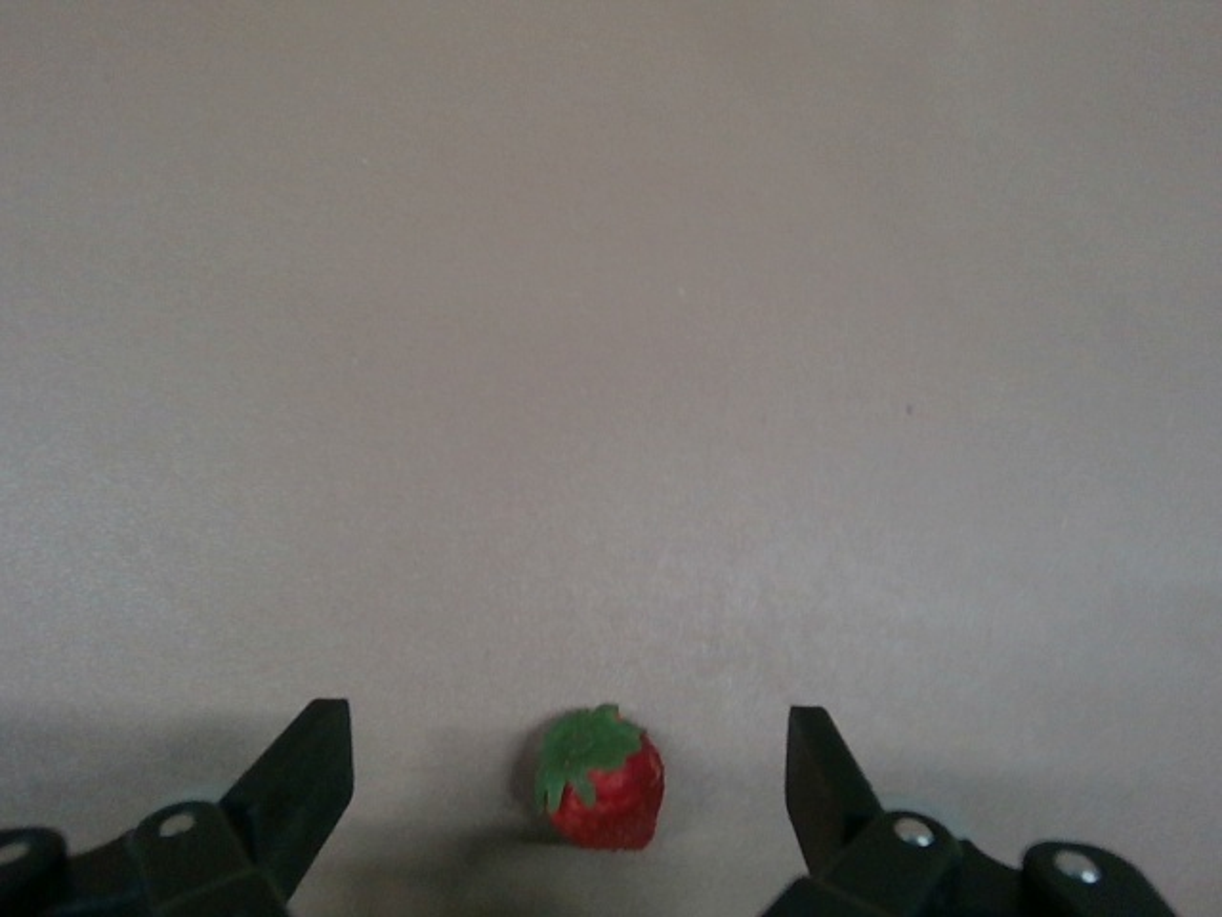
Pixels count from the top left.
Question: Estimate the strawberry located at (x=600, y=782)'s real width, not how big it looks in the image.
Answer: 30 mm

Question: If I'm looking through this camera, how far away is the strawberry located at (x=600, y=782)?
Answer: 171 mm

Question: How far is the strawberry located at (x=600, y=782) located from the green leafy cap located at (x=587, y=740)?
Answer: 11 mm

